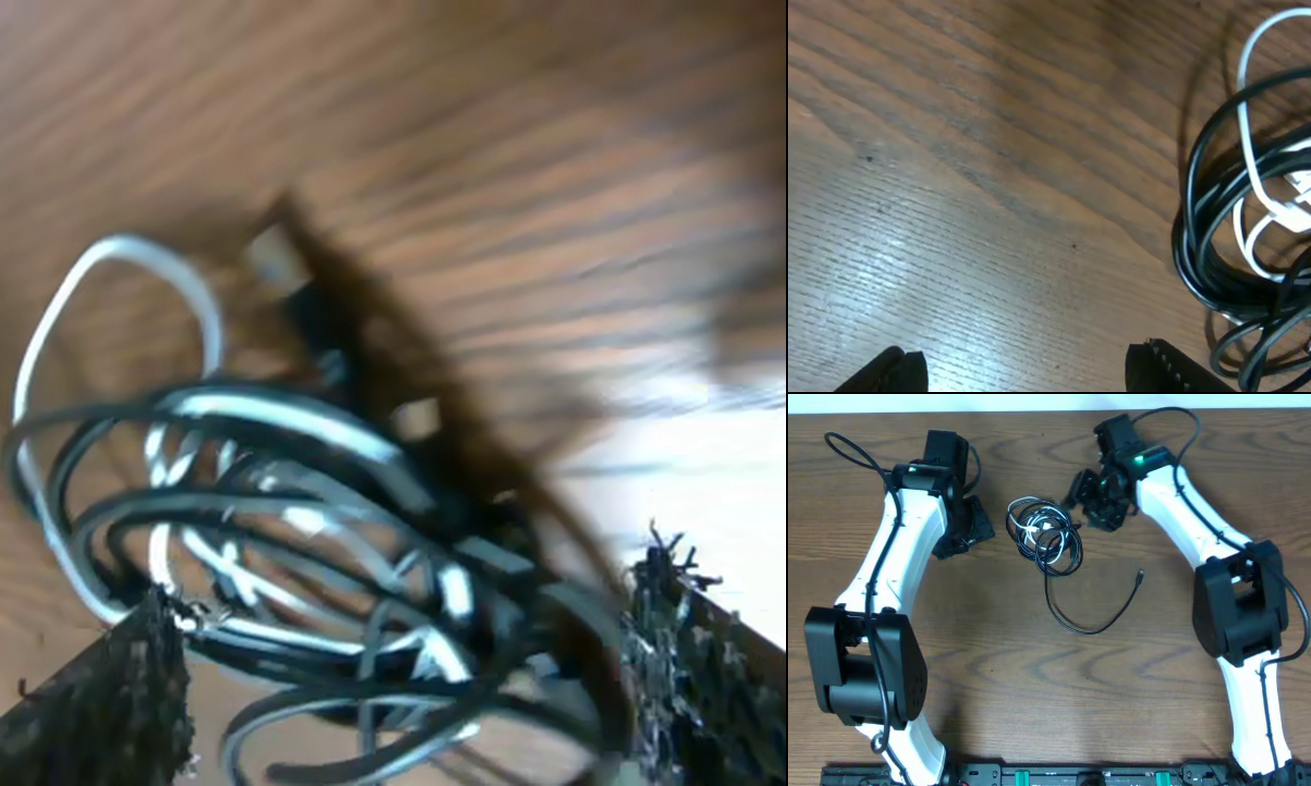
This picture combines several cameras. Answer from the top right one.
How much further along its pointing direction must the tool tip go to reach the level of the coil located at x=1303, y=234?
11.3 centimetres.
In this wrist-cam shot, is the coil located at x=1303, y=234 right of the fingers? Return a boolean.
True
